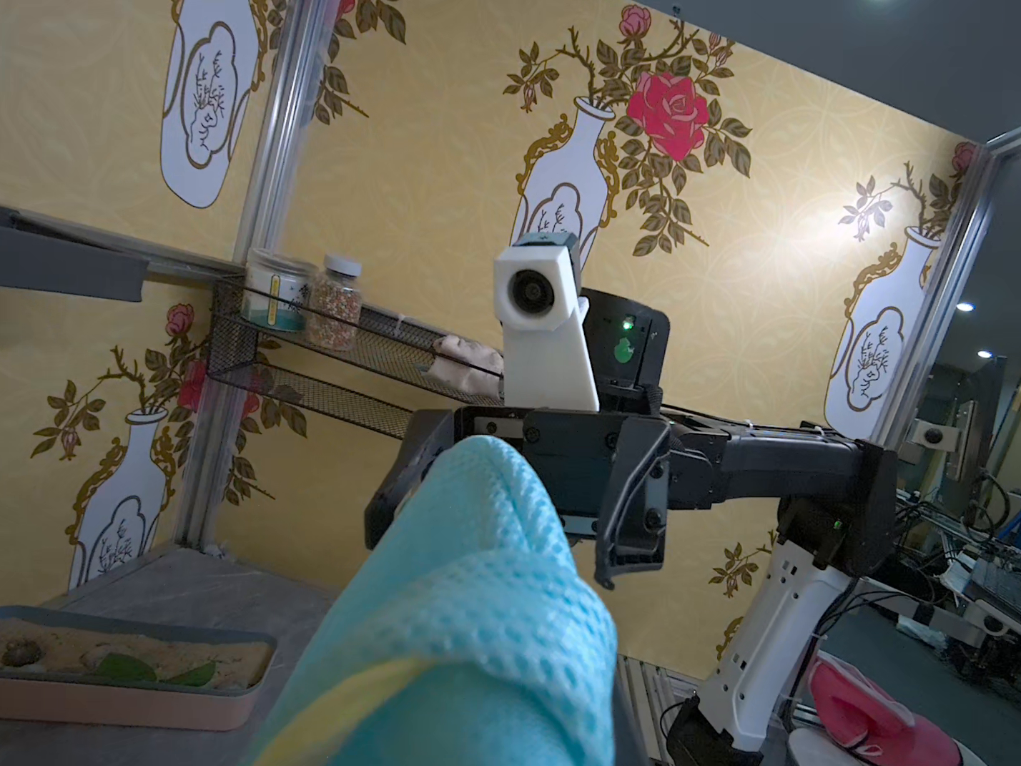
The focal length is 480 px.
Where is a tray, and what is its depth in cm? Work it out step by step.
Location: (79, 699)
Opposite edges: (93, 723), (99, 617)
Span in pixels = sqrt((99 - 93)^2 + (723 - 617)^2) = 106 px
Real span ≈ 10.2 cm
Depth = focal length * real span / span in pixels = 480 * 10.2 / 106 = 46.2 cm
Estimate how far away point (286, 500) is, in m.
0.80
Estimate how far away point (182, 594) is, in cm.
63.2
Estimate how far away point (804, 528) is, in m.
0.47
